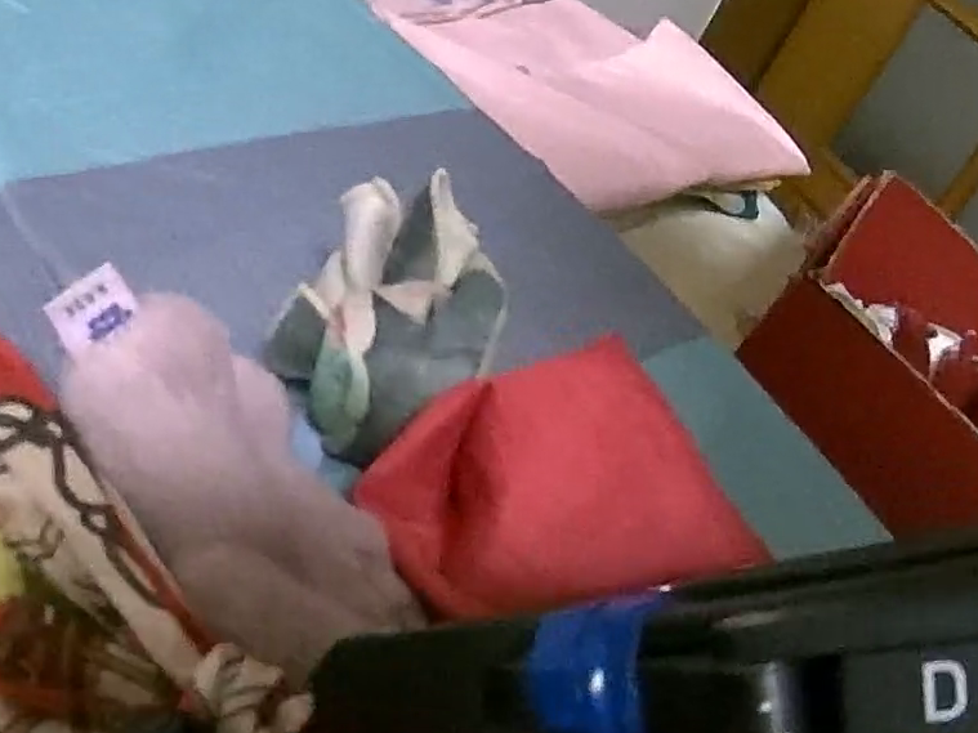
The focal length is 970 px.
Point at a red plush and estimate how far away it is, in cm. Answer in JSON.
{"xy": [546, 485], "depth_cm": 22.3}
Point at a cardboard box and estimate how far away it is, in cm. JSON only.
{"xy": [961, 456], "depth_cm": 44.4}
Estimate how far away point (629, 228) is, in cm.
66.8
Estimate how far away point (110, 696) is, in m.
0.162
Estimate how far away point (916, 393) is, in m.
0.448
